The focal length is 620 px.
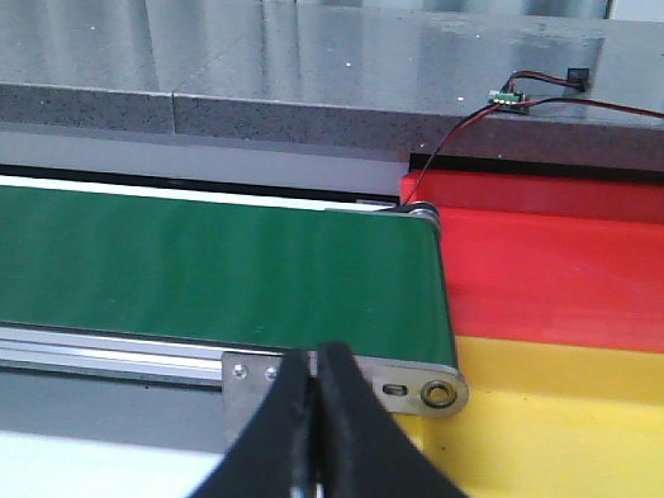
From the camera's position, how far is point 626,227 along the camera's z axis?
57.0 cm

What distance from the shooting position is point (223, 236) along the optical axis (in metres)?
0.39

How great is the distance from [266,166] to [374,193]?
0.352ft

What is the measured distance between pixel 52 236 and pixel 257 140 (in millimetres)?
238

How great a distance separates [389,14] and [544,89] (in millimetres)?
456

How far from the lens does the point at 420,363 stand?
0.29 metres

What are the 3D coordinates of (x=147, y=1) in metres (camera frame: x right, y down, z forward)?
(-0.301, -0.404, 1.001)

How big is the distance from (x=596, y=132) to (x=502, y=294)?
179 mm

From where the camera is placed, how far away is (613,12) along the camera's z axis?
1078 mm

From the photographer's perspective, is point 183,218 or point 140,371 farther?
point 183,218

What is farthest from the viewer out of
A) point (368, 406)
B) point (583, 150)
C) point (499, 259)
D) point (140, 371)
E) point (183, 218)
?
point (583, 150)

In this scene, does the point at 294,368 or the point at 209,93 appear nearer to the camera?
the point at 294,368

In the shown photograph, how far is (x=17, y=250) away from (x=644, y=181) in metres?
0.51

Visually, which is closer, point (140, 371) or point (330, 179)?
point (140, 371)

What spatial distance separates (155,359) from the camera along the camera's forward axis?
0.30 meters

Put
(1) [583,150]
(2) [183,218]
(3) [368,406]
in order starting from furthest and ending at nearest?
(1) [583,150], (2) [183,218], (3) [368,406]

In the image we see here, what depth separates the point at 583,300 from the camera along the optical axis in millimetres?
460

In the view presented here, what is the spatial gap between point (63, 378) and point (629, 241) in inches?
17.92

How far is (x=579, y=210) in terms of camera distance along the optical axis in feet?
1.90

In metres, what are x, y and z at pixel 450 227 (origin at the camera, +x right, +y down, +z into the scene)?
(0.105, -0.019, 0.556)

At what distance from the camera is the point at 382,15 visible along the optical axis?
98.3 cm

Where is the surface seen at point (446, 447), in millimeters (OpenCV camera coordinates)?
(60, 105, 337)

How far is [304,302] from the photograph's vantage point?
1.080 ft
